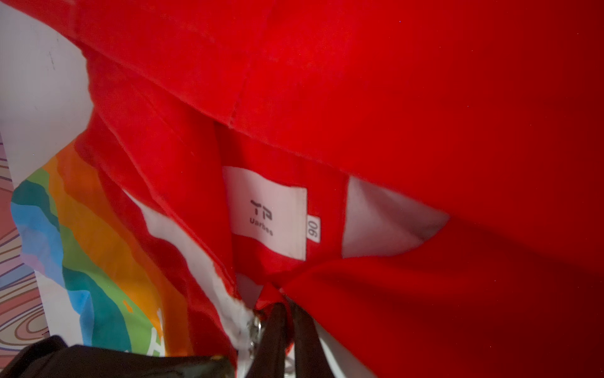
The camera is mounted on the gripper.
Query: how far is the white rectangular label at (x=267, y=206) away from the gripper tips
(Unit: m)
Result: roughly 0.045 m
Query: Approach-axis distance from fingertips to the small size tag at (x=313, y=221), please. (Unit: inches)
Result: About 0.5 in, forward only.
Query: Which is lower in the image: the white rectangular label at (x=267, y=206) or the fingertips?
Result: In the image, the fingertips appear lower than the white rectangular label at (x=267, y=206).
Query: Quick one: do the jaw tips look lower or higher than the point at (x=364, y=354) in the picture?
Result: The jaw tips are higher in the picture.
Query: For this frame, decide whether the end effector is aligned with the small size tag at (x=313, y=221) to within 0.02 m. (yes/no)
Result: no
